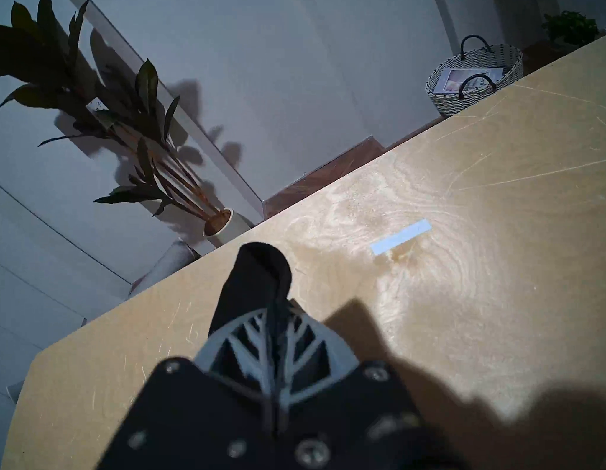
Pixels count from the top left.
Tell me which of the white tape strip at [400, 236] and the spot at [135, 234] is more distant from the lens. The spot at [135, 234]
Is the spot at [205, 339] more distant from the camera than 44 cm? No
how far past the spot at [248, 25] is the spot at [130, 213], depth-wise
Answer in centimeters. 49.9 cm
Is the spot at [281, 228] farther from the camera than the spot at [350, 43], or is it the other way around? The spot at [350, 43]
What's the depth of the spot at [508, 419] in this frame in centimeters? 11.5 cm
